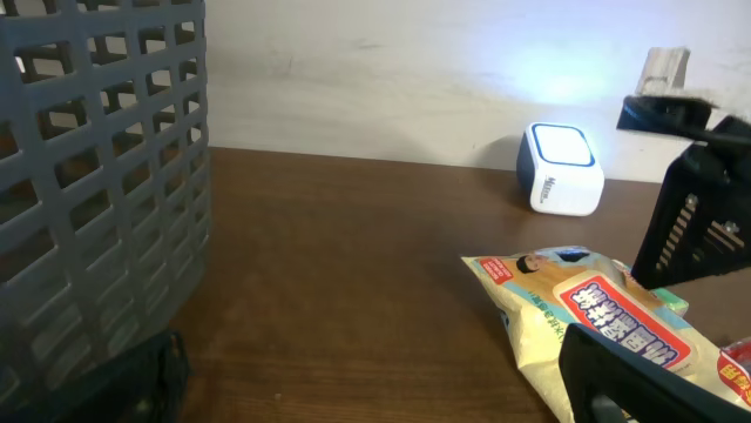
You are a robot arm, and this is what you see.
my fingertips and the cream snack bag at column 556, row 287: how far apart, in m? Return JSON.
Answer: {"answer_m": 0.262}
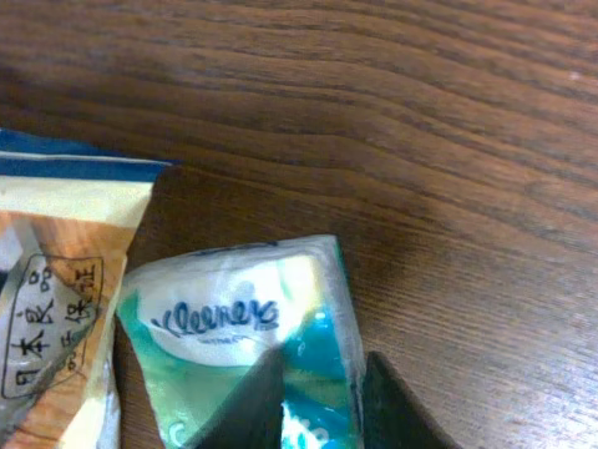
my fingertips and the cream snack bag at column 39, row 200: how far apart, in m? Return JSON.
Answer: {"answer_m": 0.072}
